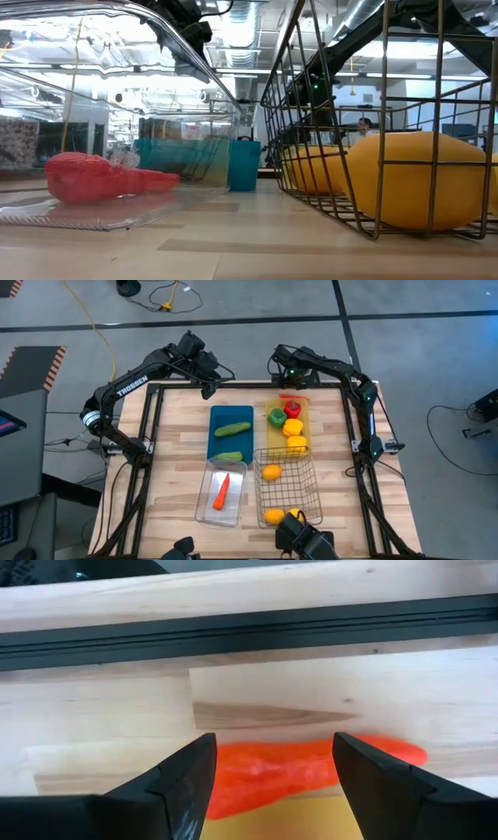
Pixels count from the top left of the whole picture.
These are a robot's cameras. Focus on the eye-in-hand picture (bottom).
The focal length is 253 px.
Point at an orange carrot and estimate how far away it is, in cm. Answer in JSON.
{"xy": [312, 770], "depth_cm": 15.5}
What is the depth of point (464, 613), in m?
0.133
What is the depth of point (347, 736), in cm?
10.1
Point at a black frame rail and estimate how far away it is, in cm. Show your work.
Location: (249, 634)
Edges: (247, 613), (250, 650)
Size in the image = √((250 - 247)² + (650 - 613)²) = 37 px
Actual size ≈ 2.0 cm
Distance from the camera = focal length · actual size / size in the image = 253 · 2.0 / 37 = 13.7 cm
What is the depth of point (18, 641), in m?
0.135
